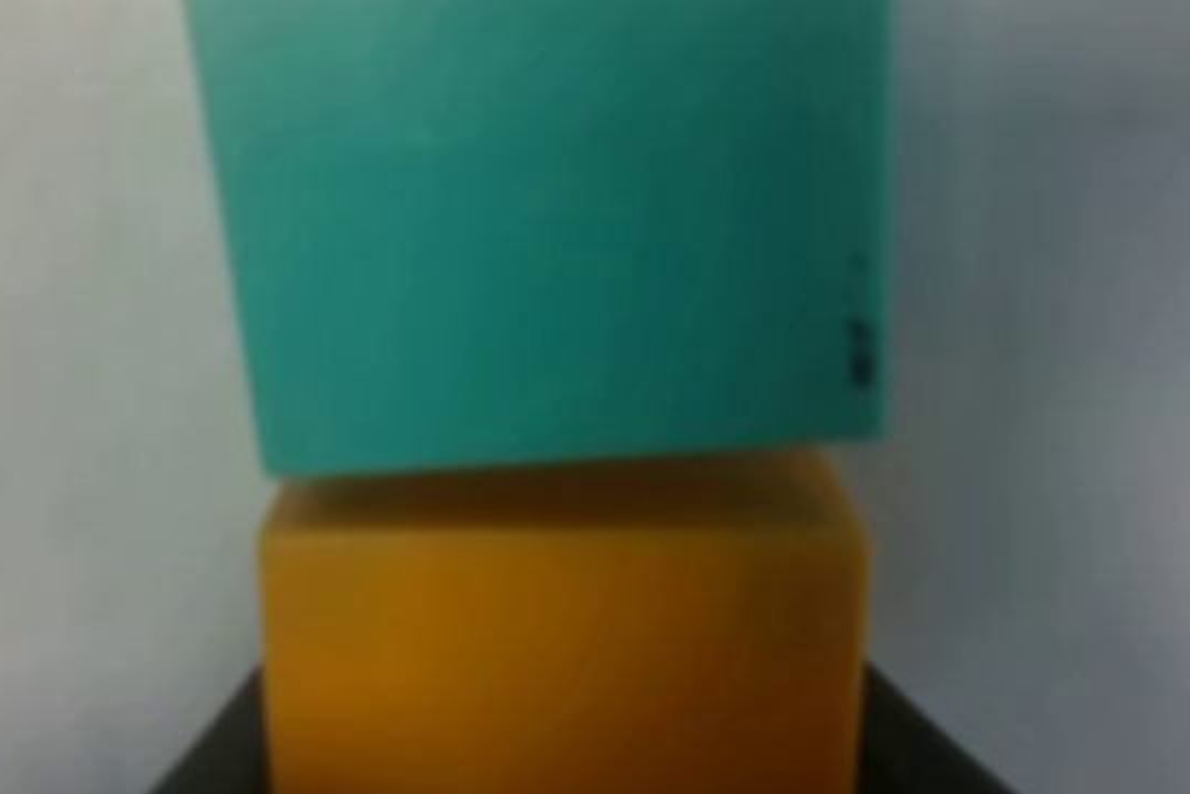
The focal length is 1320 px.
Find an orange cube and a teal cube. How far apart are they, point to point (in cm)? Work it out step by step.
Orange cube: pixel (567, 686), depth ≈ 9.3 cm
Teal cube: pixel (548, 110), depth ≈ 7.8 cm
Offset across the image ≈ 3.7 cm
Depth offset = 9.3 - 7.8 = 1.5 cm
Distance = sqrt(offset across the image^2 + depth offset^2) = sqrt(3.7^2 + 1.5^2) = 4.0 cm
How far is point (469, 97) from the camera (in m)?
0.078
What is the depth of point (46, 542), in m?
0.124
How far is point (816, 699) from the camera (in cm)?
9.3
